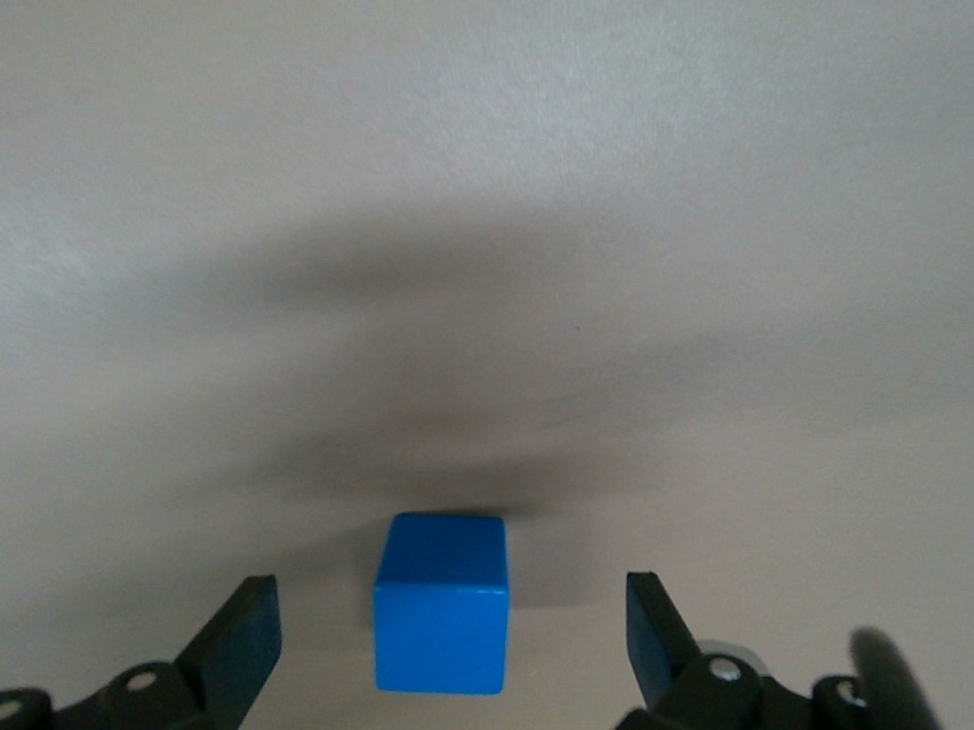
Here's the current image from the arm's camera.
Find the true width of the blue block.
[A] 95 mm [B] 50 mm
[B] 50 mm
